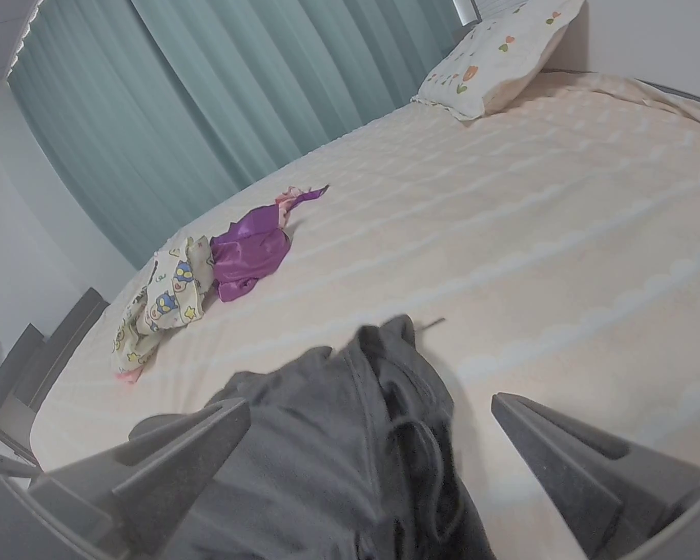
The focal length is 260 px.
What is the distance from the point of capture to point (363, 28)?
1.04m

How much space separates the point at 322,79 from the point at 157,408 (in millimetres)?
1574

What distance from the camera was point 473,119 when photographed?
1.537 ft

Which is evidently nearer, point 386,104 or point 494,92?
point 494,92

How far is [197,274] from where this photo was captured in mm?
420

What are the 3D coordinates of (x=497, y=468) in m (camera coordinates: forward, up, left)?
(0.111, -0.100, -0.076)

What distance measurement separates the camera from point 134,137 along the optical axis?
4.687 ft

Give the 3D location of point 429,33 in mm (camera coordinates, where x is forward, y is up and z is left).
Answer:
(1032, 1306, -409)

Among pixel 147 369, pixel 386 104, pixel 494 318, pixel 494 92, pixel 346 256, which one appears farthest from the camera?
pixel 386 104

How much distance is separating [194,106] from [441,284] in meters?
1.86

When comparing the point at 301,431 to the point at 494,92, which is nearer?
the point at 301,431

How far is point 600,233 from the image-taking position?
0.17 m

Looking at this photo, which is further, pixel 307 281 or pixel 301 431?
pixel 307 281

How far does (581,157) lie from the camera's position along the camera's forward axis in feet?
0.78

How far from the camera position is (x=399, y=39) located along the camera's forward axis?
1.07 metres

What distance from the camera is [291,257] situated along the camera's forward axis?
0.40m

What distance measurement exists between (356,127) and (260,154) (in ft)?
2.06

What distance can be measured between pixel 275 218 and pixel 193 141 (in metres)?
1.57

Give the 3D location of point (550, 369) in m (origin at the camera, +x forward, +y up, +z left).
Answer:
(0.130, -0.055, -0.119)

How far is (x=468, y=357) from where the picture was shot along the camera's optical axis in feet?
0.55

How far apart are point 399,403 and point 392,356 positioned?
30 millimetres

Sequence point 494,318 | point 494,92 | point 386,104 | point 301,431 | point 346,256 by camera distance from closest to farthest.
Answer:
point 301,431 < point 494,318 < point 346,256 < point 494,92 < point 386,104

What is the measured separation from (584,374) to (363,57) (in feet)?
5.26
